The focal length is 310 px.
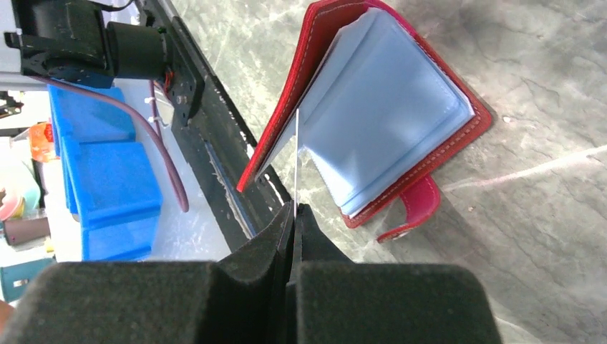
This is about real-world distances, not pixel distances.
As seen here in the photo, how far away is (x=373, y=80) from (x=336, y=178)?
6.2cm

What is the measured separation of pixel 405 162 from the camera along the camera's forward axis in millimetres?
163

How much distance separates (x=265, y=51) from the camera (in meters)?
0.253

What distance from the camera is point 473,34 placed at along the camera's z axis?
0.452 ft

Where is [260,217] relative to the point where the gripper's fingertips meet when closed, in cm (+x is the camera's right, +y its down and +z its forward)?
(-4.0, 2.5, 14.1)

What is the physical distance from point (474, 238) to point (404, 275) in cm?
13.8

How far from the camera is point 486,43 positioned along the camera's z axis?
5.29 inches

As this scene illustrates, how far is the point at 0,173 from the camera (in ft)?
7.739

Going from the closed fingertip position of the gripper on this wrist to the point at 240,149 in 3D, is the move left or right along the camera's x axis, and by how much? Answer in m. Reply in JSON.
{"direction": "left", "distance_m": 0.062}

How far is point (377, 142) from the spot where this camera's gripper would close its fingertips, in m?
0.059

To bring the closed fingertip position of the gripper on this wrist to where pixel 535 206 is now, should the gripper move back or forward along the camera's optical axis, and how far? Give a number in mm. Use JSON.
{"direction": "back", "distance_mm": 20}

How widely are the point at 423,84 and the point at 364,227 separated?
9.5 centimetres

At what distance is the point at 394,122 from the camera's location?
6.43 inches

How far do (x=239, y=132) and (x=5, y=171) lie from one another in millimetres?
3084

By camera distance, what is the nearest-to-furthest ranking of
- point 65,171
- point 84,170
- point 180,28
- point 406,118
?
1. point 406,118
2. point 180,28
3. point 84,170
4. point 65,171

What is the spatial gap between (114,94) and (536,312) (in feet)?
2.163

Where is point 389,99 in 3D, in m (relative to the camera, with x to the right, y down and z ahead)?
(0.042, -0.037, 0.162)

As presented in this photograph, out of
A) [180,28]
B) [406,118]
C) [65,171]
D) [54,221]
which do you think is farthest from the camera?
[54,221]

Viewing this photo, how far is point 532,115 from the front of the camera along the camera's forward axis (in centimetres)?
12.6

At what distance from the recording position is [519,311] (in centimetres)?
13.9

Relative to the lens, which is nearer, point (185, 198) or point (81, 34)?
point (81, 34)

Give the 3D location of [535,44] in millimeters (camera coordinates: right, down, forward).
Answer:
(90, -50, 122)

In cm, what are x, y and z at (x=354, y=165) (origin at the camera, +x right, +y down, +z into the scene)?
(2.6, -0.3, 18.1)

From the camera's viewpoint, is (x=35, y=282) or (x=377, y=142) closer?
(x=35, y=282)

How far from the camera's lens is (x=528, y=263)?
0.438ft

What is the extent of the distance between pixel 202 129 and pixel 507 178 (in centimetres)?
30.5

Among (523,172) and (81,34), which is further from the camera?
(81,34)
